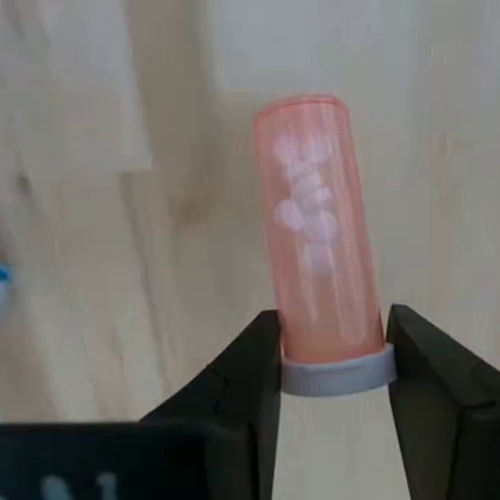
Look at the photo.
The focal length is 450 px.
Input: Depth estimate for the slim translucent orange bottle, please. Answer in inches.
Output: 4.0 inches, roughly.
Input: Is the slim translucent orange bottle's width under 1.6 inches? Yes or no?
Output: yes
